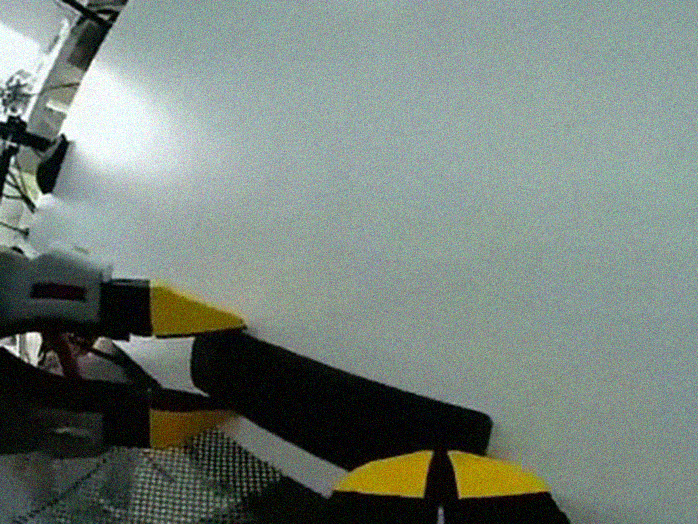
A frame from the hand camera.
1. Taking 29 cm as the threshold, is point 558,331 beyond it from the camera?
No
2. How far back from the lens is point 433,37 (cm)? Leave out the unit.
18
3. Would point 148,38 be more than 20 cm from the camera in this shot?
Yes
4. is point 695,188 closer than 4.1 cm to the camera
No
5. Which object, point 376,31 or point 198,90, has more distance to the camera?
point 198,90
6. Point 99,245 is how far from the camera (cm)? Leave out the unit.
33
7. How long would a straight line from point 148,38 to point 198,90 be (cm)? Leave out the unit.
26
